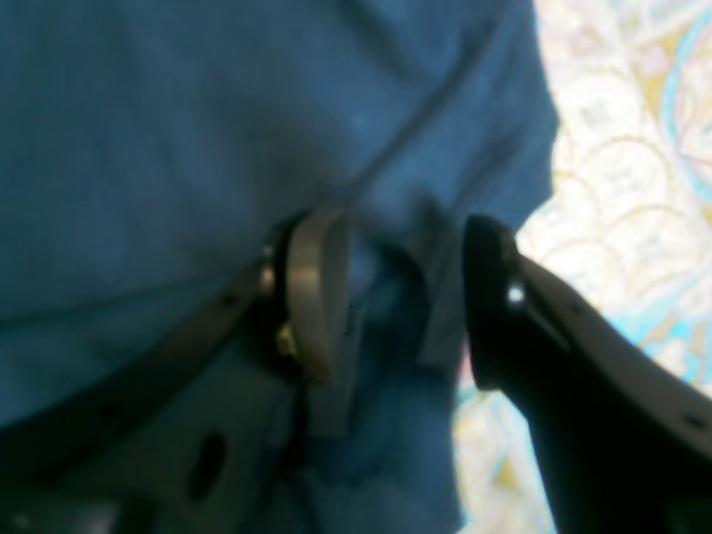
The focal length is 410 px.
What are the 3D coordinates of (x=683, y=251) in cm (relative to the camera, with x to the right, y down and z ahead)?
(12.7, -0.6, 14.5)

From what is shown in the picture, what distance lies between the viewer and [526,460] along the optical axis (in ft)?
0.528

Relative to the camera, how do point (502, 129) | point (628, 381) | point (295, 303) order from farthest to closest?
point (502, 129)
point (295, 303)
point (628, 381)

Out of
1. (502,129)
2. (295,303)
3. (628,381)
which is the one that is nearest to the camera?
(628,381)

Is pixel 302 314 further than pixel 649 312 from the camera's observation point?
No

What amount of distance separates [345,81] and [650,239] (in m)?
0.130

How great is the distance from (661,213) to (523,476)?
11.9cm

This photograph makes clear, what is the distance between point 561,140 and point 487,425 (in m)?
0.120

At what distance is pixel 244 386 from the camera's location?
0.265 ft

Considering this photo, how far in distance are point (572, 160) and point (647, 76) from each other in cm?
4.3

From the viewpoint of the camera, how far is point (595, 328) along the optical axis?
0.225ft

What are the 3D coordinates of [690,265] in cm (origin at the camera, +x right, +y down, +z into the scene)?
(13.0, -0.1, 14.4)

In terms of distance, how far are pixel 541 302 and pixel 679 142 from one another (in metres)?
0.124

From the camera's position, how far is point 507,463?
6.42 inches

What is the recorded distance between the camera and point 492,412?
0.163 meters

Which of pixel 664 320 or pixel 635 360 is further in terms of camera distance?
pixel 664 320

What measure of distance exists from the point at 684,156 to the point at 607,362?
0.133 meters

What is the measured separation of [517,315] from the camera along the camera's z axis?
0.259 feet

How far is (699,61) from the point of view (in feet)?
0.465

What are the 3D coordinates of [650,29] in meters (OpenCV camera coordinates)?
(0.114, -0.092, 0.145)

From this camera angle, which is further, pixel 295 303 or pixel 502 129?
pixel 502 129

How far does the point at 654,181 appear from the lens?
0.146 metres

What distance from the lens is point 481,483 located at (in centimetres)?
16.6
